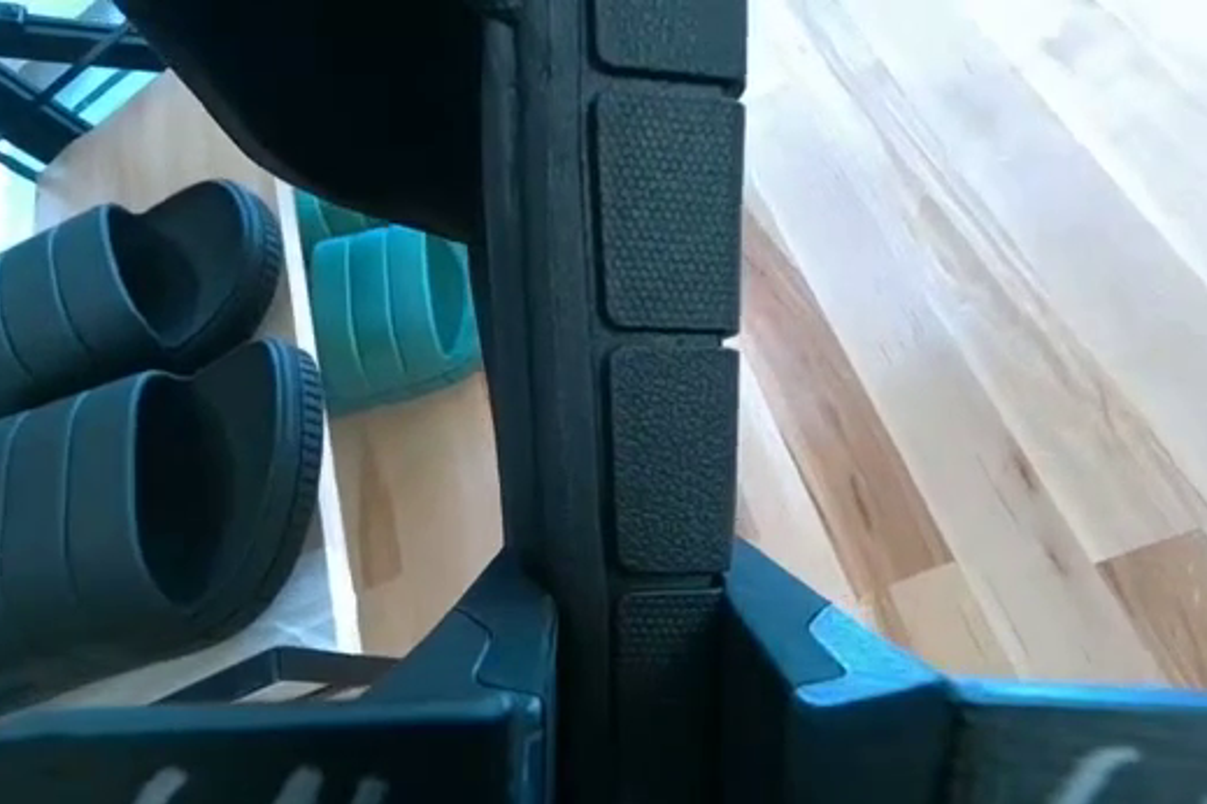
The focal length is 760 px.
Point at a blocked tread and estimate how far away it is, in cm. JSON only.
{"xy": [675, 503], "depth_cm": 8.0}
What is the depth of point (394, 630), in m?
0.43
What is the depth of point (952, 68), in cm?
38.9
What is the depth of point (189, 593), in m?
0.27
